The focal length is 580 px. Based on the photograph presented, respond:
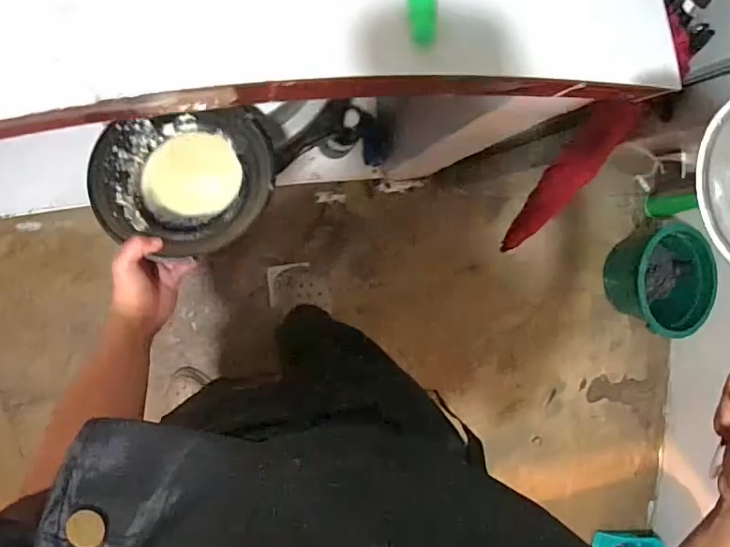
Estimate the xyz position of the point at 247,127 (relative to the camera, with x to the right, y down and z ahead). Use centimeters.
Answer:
(-12.2, -15.5, 58.4)

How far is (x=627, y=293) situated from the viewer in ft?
4.67

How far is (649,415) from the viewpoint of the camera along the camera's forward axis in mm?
1437

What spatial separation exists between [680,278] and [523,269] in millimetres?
400

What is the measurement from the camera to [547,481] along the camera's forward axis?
55.39 inches

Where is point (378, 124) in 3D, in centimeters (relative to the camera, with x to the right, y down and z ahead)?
(3.1, -31.9, 120.2)

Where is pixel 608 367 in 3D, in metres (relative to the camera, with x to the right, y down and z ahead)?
(0.648, 0.241, 1.413)

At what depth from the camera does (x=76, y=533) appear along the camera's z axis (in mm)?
177

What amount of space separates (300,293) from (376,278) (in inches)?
7.71

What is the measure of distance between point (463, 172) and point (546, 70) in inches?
33.97

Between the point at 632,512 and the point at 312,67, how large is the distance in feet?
5.16

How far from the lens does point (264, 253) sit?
126.3cm

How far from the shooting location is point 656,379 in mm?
1459

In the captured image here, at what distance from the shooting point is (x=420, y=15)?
0.42 m

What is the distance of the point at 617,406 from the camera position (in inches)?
55.52

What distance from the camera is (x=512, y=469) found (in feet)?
4.79
